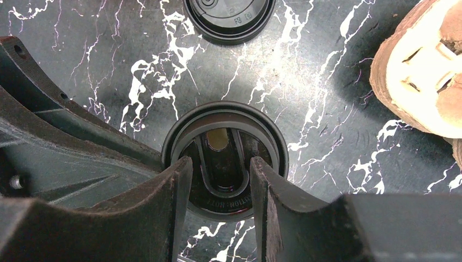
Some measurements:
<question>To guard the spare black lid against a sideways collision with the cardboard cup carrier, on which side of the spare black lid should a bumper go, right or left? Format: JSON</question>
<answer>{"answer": "right"}</answer>
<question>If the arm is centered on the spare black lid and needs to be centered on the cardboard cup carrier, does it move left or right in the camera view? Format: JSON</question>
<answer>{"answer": "right"}</answer>
